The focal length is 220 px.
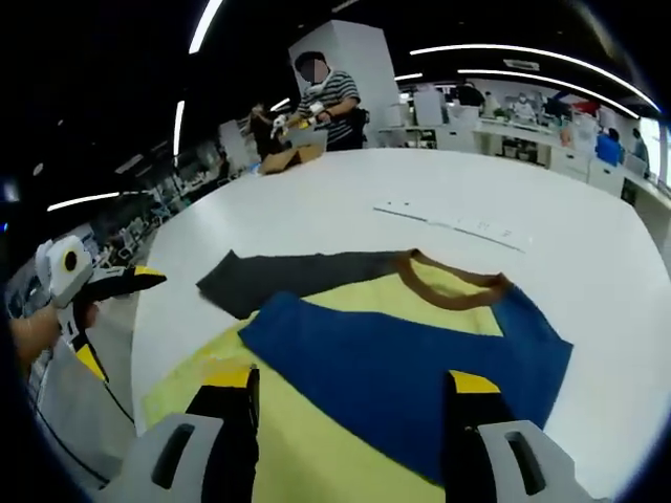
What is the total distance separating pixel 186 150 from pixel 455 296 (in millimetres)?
5660

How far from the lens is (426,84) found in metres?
1.584

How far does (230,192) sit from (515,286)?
130.6 cm

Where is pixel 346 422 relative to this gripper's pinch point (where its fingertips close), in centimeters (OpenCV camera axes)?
(-1.1, 6.2, 1.1)

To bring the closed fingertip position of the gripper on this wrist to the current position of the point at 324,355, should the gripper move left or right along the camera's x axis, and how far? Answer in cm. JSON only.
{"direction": "left", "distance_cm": 3.1}

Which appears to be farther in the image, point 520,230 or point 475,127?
point 475,127

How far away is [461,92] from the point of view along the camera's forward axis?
122.15 inches

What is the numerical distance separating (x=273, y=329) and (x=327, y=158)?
102.9 centimetres

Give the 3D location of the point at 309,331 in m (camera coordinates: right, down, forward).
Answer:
(-0.037, 0.064, 0.215)

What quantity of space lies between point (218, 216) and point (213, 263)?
1.328ft

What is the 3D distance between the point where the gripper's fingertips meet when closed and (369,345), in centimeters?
6.4

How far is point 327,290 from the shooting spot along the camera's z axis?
26.4cm

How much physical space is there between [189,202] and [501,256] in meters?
5.164

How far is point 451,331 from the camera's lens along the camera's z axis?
0.591ft

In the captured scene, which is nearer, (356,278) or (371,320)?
(371,320)

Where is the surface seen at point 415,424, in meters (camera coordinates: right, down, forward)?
(0.049, 0.112, 0.125)

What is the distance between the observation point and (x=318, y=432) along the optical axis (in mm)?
138

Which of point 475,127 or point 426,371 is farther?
point 475,127

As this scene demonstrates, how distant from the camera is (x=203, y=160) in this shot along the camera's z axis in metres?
3.857

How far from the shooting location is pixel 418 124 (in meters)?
1.950

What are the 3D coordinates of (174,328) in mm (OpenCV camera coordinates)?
(-286, 100, 278)

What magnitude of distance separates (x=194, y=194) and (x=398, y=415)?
5183 millimetres

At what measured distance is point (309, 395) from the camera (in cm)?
16.3

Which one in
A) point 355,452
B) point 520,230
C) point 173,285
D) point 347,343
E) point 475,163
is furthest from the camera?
point 475,163

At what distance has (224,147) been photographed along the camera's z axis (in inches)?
158.73

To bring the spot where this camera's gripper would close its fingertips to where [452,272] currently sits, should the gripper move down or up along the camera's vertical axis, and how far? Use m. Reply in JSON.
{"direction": "up", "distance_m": 0.050}

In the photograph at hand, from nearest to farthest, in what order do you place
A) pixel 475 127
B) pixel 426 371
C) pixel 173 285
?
1. pixel 426 371
2. pixel 173 285
3. pixel 475 127
